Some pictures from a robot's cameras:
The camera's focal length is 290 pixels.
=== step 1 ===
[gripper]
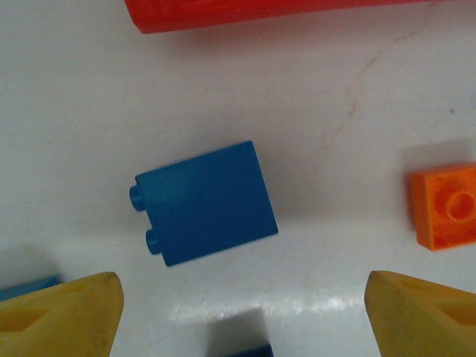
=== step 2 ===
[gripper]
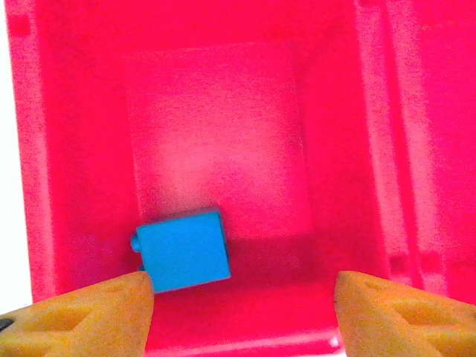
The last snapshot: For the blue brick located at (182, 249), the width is 39 mm.
